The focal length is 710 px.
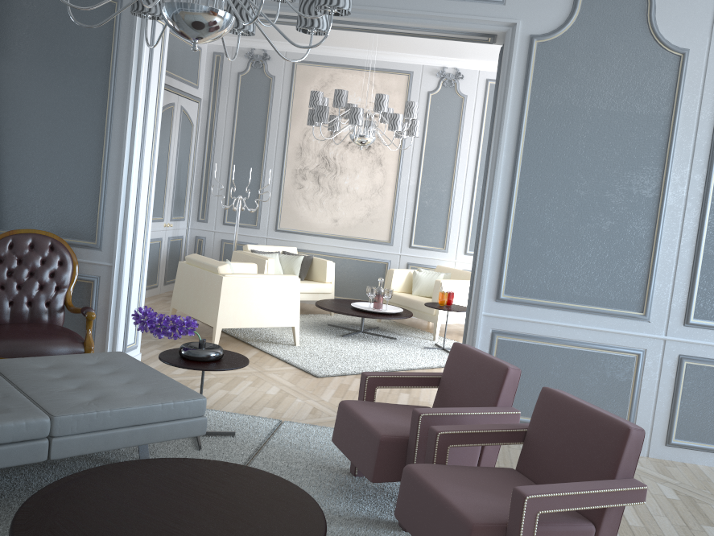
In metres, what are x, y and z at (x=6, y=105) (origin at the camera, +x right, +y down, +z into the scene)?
(-2.04, -0.95, 4.21)

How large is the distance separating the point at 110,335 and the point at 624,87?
320 centimetres

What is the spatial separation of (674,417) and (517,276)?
1125mm

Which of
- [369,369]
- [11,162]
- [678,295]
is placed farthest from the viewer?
[369,369]

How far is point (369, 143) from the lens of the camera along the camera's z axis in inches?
243

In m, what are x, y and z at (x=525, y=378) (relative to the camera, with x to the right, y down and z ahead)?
(0.93, 0.61, 3.91)

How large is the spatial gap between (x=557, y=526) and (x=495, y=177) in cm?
216

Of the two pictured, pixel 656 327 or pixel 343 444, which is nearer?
pixel 343 444

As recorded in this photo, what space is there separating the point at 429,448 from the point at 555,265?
1.73 metres

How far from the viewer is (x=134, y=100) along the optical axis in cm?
411

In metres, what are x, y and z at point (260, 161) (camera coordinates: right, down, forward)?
(-1.04, -1.15, 7.74)

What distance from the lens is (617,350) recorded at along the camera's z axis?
383cm

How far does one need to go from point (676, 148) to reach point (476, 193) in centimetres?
377

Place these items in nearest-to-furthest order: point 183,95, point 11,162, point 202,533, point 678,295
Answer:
point 202,533 < point 678,295 < point 11,162 < point 183,95

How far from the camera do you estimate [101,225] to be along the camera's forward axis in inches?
164

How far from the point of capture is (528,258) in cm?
386

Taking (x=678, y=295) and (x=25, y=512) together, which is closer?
(x=25, y=512)

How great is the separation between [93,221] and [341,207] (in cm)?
374

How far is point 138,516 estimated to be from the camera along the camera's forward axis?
6.85ft

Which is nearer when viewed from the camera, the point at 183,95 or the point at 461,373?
the point at 461,373

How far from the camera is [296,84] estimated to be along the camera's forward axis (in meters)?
7.61

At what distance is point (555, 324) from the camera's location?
3859 mm

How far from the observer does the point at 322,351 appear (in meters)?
5.50
